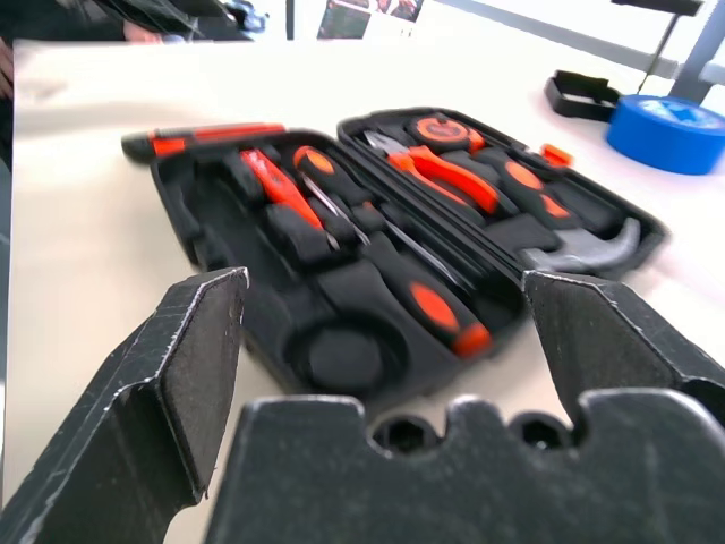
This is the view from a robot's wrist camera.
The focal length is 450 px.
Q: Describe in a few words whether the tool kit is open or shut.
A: Open, lying flat
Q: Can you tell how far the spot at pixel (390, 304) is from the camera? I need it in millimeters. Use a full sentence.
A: The spot at pixel (390, 304) lies at roughly 221mm from the camera.
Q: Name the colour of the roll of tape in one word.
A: Blue
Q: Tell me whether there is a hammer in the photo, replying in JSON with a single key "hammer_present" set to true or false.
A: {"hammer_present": true}
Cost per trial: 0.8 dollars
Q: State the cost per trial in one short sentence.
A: The cost per trial is 0.8 dollars.
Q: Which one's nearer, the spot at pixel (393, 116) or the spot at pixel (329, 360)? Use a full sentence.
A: From the camera's viewpoint, the closer of the spot at pixel (393, 116) and the spot at pixel (329, 360) is the spot at pixel (329, 360).
